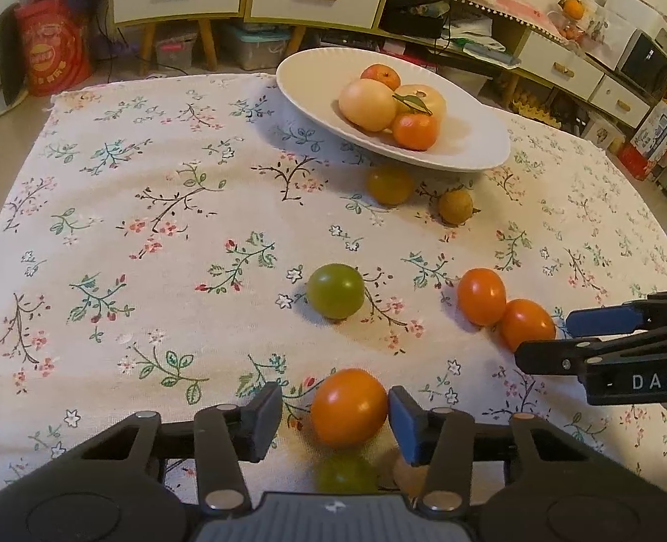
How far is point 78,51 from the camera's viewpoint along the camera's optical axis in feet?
2.639

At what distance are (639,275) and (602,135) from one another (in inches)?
61.52

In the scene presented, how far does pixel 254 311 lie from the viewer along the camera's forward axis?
188 millimetres

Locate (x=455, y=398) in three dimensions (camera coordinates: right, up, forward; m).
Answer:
(0.065, -0.067, 0.182)

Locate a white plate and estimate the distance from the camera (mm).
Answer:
(305, 81), 294 mm

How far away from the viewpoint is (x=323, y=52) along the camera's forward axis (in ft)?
1.066

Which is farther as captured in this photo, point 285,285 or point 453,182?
point 453,182

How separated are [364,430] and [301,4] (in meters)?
1.092

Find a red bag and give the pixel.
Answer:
(50, 46)

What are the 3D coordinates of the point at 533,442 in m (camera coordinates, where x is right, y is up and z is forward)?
(0.048, -0.040, 0.072)

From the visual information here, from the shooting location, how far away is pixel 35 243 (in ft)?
0.579

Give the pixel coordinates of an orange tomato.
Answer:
(348, 407)

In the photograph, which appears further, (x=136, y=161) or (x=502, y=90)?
(x=502, y=90)

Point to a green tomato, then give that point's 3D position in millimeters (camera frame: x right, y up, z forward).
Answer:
(335, 290), at (1, -9, 182)

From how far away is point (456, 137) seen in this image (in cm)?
31.6

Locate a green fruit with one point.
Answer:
[345,474]

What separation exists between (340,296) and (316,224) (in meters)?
0.069

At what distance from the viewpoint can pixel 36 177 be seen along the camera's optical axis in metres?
0.207

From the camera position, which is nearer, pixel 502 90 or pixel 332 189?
pixel 332 189

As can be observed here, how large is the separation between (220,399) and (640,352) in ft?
0.605

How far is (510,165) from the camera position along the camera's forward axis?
339 mm

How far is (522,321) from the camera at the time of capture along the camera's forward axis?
19.7cm
